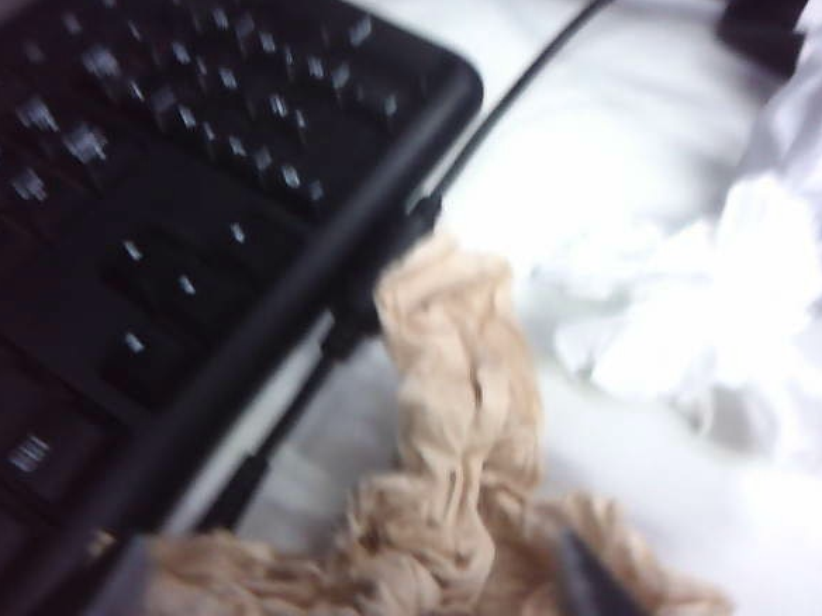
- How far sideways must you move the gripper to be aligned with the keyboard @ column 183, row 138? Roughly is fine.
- left: 51 mm
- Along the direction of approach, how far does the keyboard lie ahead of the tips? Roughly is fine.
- 100 mm
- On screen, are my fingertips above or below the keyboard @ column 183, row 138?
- below
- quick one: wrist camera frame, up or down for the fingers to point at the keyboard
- up
